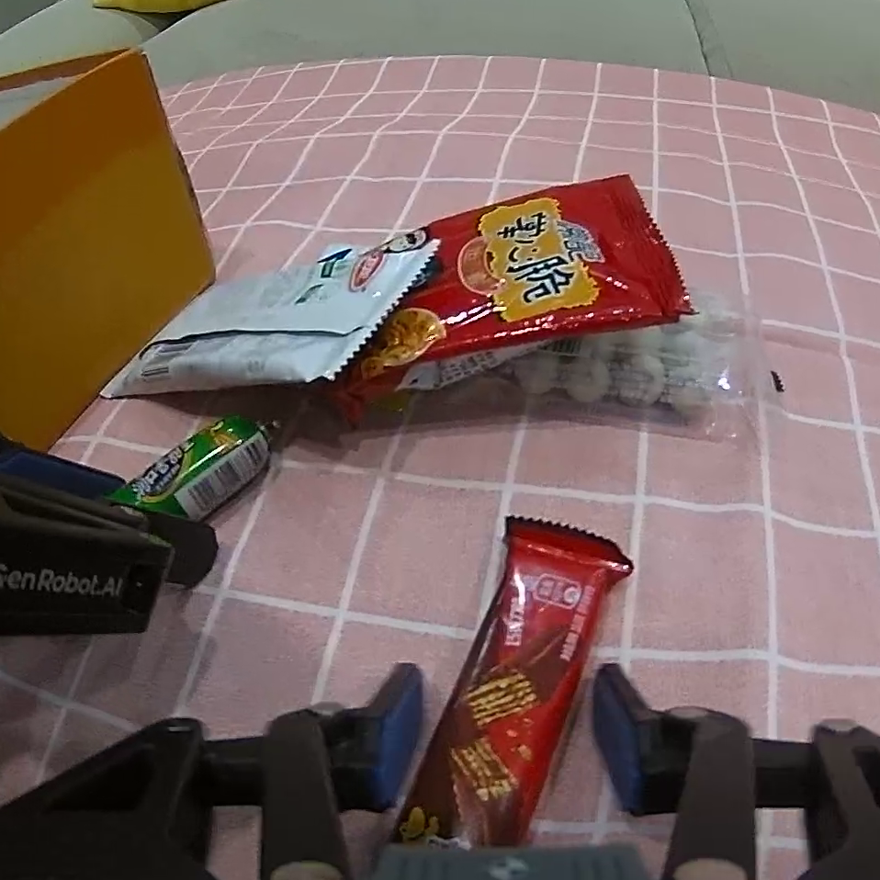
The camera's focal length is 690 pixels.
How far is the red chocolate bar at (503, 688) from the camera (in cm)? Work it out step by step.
True span ≈ 2.4 cm
Endpoints: (459, 673), (570, 713)
Span in pixels = √((570 − 459)² + (713 − 673)²) = 118 px
Distance = focal length × true span ÷ span in pixels = 690 × 2.4 ÷ 118 = 14.0 cm
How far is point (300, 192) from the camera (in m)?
0.313
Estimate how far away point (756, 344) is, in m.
0.234
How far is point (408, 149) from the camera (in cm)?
33.2
